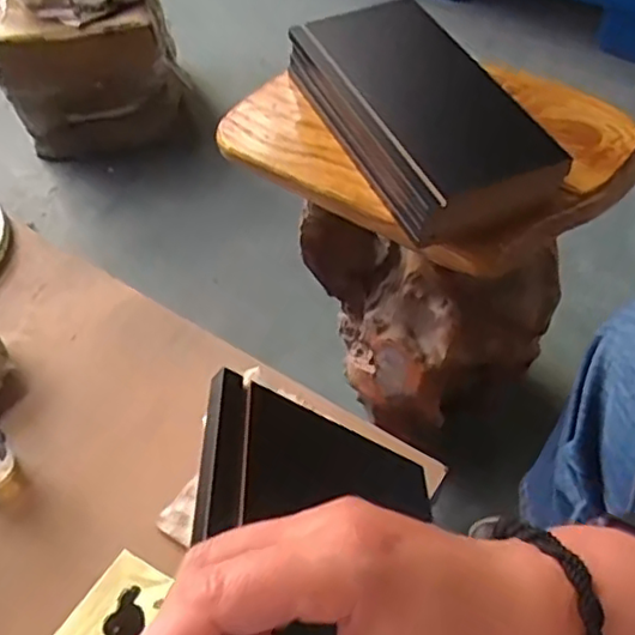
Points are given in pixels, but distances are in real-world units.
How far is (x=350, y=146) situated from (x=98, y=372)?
1.499ft

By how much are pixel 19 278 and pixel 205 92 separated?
72.6 centimetres

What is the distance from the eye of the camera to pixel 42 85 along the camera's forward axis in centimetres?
136.5

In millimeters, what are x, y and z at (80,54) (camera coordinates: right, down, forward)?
(-406, -455, 1331)

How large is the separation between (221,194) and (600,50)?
99.4cm

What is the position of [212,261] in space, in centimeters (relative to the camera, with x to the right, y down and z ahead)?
(-20.0, -10.7, 145.2)

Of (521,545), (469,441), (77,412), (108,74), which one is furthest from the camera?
(108,74)

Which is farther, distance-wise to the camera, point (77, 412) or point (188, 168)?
point (188, 168)

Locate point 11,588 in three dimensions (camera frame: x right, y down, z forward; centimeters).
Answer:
(-32.2, 28.9, 79.7)

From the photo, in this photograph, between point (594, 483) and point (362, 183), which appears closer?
point (594, 483)

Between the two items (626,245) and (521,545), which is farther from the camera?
(626,245)

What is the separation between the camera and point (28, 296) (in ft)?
3.45

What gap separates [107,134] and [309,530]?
4.549 ft

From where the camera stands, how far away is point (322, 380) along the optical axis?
1218 mm

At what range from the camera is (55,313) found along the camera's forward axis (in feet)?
3.36

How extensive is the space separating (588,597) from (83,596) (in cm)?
68.5

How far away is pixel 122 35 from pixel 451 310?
84.2 centimetres

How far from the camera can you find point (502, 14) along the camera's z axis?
1.79 metres

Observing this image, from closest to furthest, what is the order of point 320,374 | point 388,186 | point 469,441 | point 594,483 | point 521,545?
point 521,545
point 594,483
point 388,186
point 469,441
point 320,374

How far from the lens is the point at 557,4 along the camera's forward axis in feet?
5.47

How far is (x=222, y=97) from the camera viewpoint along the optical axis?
5.249 ft

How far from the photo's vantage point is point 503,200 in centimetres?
62.0

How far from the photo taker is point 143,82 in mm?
1404
